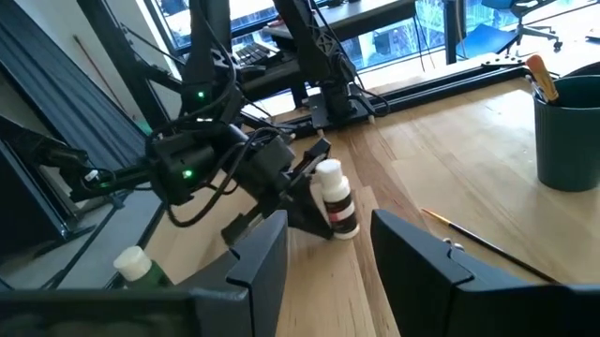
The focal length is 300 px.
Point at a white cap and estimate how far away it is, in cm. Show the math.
Pixel: (132, 263)
Edge pixels: (122, 251), (144, 275)
Apparent span = √((144 - 122)² + (275 - 251)²) = 33 px
Actual span ≈ 3.1 cm
Distance from the camera = focal length · actual span / apparent span = 300 · 3.1 / 33 = 28.2 cm
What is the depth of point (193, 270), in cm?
39.8
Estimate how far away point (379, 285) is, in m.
0.306
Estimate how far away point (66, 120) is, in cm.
233.6
